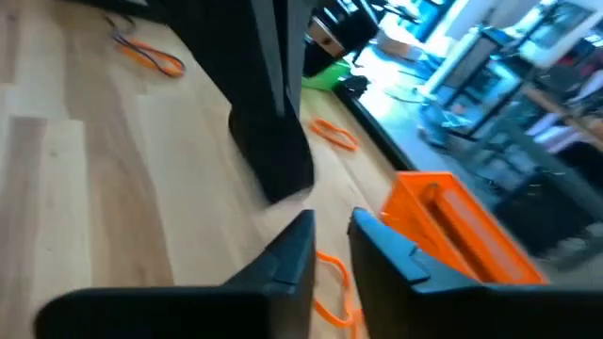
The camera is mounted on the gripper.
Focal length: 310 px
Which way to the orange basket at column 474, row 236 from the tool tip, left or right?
Right

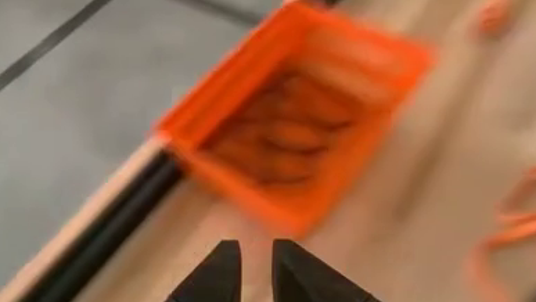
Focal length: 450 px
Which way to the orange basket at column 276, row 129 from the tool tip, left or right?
Right

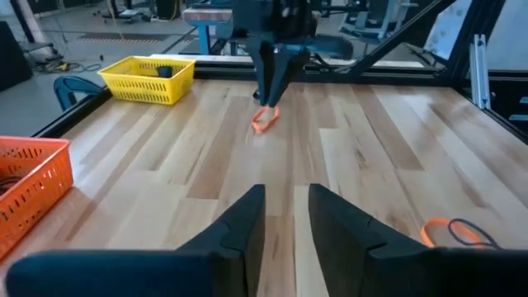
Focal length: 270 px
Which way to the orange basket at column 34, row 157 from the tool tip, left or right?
Left

